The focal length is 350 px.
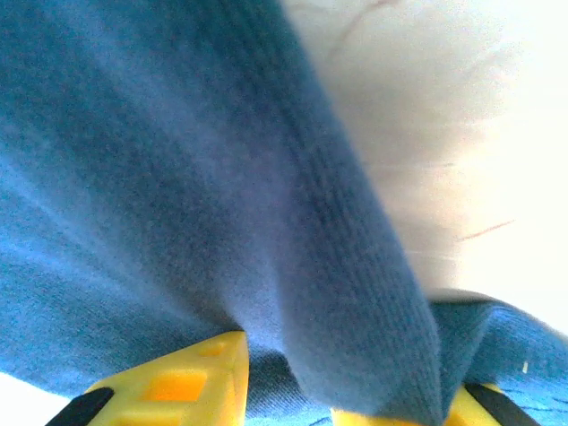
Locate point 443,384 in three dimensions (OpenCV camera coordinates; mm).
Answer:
(28, 30, 60)

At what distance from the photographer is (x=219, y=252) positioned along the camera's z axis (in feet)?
0.214

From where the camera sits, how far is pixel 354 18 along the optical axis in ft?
0.102

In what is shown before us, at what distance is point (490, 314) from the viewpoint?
0.063m

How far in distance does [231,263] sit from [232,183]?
2.0 centimetres

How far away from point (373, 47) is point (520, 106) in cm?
1.6

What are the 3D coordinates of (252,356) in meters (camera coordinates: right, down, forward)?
(-0.008, 0.036, 0.087)

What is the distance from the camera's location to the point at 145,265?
68mm

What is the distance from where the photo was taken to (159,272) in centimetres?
6.9

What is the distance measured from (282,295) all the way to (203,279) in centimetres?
1.8

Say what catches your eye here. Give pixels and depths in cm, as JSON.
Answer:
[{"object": "blue cloth", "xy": [267, 222], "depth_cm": 5.4}]

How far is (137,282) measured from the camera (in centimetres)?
7.4

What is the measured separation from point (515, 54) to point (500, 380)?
0.064 metres

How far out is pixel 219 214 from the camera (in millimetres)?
58

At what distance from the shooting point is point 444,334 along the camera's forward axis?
0.064m

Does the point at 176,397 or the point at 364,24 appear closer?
the point at 364,24
